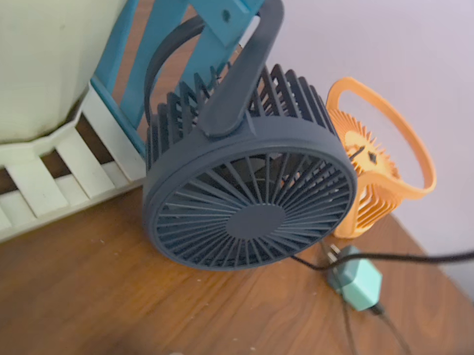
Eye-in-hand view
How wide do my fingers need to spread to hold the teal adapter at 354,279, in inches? ~1.7 inches
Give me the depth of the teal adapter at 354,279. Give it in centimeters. ~28.4 centimeters
